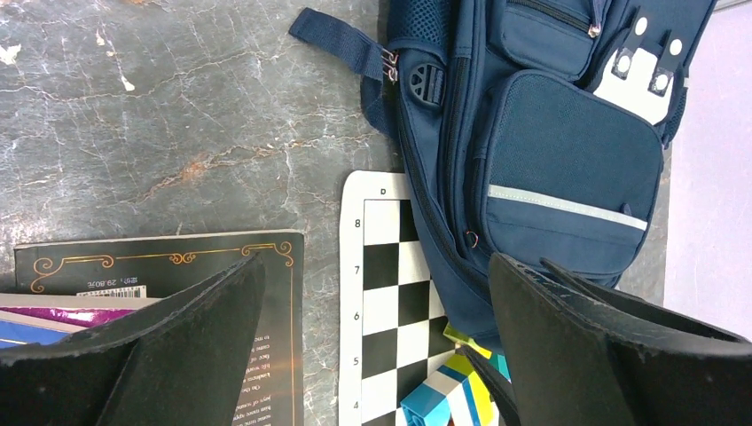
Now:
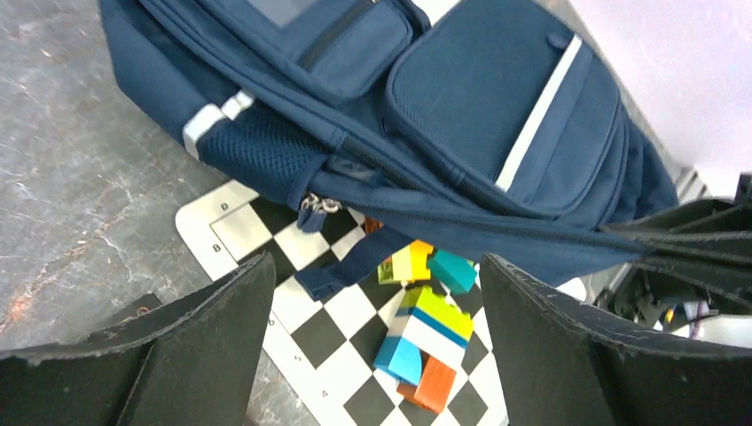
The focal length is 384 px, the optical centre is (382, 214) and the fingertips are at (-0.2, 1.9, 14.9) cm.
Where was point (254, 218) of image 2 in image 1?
[395, 216]
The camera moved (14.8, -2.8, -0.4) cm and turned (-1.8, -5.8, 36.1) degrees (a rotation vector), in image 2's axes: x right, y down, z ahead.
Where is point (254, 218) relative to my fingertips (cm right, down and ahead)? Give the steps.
In image 1: (395, 216)
Lens distortion: small
With the camera's turn undone = (395, 216) rotated by (1.8, 5.8, -36.1) degrees = (427, 185)
Parallax in x = 427 - 254 = 173 px
Pixels from centre = 427 - 382 = 45 px
Depth = (focal length · move right - pixels from centre · move ahead) / parallax = (384 · 14.8 - 45 · (-0.4)) / 173 = (5683.2 - (-18)) / 173 = 5701.2 / 173 = 33.0 cm
Right of the camera = (x - centre x) · depth / focal length = (254 - 382) · 33.0 / 384 = -11.0 cm
Down from the camera = (y - centre y) · depth / focal length = (218 - 214) · 33.0 / 384 = 0.3 cm
From the fingertips = (right, down, depth) - fingertips = (-11.0, 0.3, 33.0) - (-0.2, 1.9, 14.9) = (-10.8, -1.6, 18.1) cm
Between the fingers? no
